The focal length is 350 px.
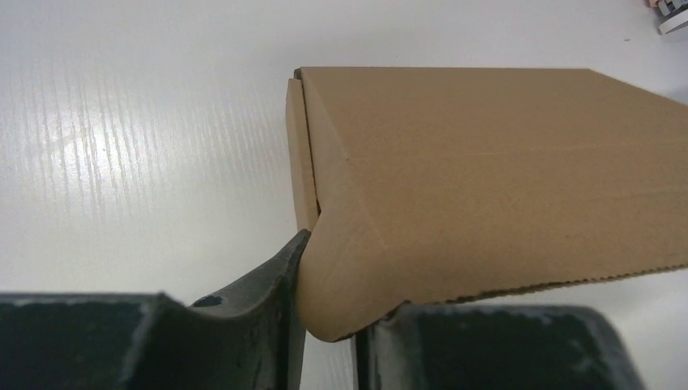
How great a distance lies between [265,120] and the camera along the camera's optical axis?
8.16 inches

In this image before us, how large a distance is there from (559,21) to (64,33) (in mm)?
335

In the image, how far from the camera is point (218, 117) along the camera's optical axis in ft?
0.66

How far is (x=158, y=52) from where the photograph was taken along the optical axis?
0.20 metres

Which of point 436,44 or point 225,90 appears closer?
point 225,90

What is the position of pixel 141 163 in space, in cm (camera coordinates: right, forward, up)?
(-10.9, 18.9, 1.8)

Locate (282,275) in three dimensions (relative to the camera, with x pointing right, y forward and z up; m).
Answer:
(-0.016, 0.094, -0.021)

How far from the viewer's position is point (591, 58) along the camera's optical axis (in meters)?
0.27

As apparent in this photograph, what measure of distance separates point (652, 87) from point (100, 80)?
0.40 meters

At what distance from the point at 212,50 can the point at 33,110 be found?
0.10 meters

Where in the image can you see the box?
(487, 179)

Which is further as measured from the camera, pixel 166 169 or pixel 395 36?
pixel 395 36

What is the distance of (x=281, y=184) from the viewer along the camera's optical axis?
204 millimetres

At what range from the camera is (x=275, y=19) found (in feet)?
0.72

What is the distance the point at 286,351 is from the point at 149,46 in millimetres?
192

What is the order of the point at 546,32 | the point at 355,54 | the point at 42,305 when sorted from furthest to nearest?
1. the point at 546,32
2. the point at 355,54
3. the point at 42,305

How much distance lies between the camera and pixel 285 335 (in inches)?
3.63

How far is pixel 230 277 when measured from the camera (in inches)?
7.49
